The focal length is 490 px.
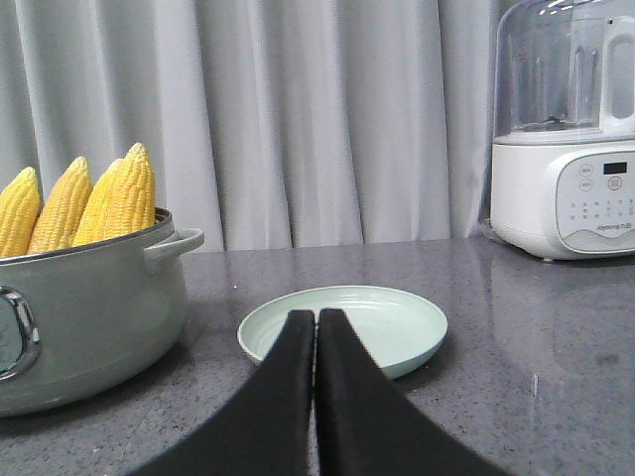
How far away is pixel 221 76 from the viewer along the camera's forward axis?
0.854 metres

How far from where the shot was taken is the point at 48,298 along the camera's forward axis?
0.373 m

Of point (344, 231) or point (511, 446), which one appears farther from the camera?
point (344, 231)

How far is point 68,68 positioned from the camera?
86.1 cm

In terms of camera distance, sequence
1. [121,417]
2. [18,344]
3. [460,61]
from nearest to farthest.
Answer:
[18,344] < [121,417] < [460,61]

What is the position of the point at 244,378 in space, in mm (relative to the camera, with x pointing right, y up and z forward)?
(-65, -139, 442)

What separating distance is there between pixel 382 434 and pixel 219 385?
393 millimetres

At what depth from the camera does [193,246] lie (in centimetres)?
44.7

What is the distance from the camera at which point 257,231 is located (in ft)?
2.944

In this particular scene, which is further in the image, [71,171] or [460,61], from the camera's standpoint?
[460,61]

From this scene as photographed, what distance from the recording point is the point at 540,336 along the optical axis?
481 mm

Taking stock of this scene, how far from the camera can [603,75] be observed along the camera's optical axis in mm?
677

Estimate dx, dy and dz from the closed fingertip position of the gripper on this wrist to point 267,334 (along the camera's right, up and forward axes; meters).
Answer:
(-0.051, -0.084, 0.379)

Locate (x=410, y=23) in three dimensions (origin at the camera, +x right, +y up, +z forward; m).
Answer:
(0.149, 0.322, 0.804)

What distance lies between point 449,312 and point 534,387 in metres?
0.159

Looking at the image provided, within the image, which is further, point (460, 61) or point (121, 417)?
point (460, 61)

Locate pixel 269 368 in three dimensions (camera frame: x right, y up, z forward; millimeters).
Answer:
(-9, -26, 88)

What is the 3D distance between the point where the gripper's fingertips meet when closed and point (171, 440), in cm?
29.4

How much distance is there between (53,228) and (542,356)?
1.611 feet

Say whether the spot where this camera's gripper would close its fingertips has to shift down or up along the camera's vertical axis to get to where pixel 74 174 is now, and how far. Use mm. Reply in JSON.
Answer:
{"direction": "up", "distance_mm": 84}

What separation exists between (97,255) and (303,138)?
528mm

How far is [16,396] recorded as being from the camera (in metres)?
0.371

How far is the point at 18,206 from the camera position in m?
0.517

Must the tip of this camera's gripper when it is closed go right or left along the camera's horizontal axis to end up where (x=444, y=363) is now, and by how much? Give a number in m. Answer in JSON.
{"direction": "right", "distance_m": 0.113}

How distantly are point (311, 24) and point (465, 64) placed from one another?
0.872 ft

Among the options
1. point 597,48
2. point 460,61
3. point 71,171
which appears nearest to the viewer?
point 71,171

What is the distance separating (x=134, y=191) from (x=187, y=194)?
386 millimetres
